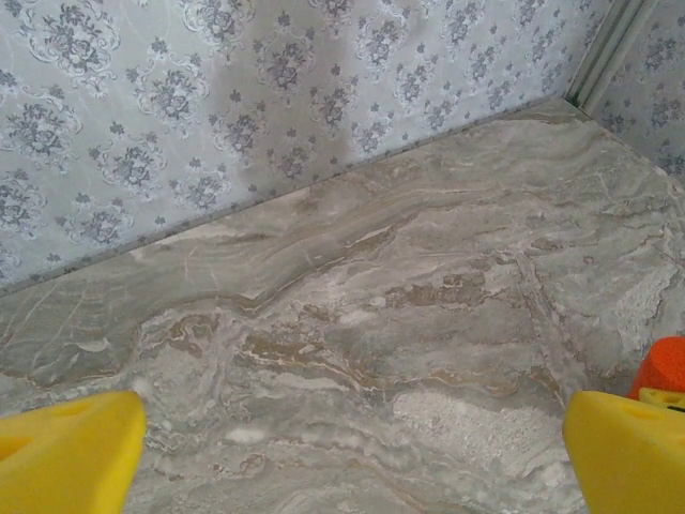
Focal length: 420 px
[INFO] range the surface at [136, 367] to the surface at [451, 67]: 52 cm
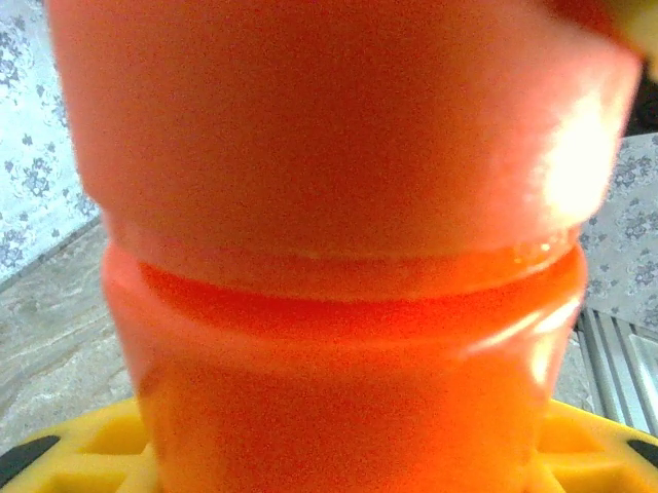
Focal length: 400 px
[INFO] range the surface at [71, 227] to the surface at [601, 281]: 78 cm
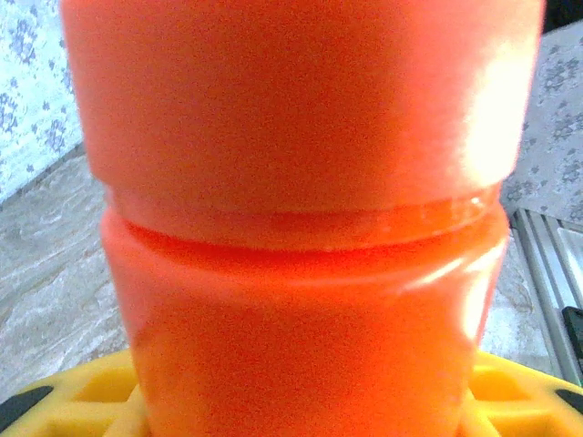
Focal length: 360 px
[INFO] range the surface at [514, 294] to the surface at [239, 400]: 56 cm
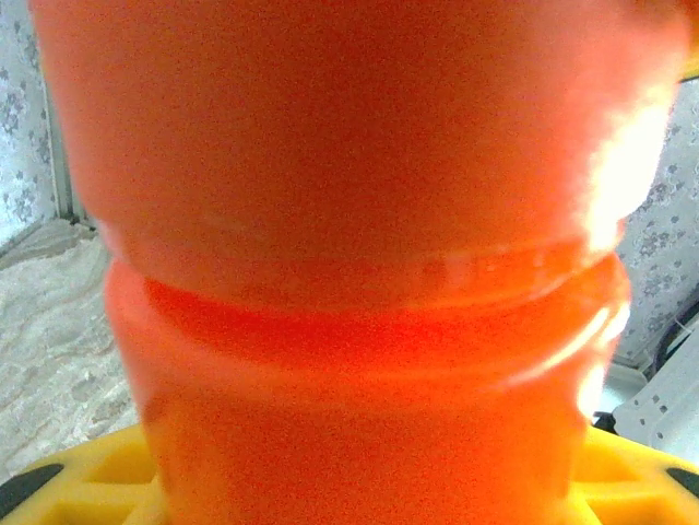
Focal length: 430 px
[INFO] range the surface at [656, 319] to the surface at [261, 198]: 88 cm
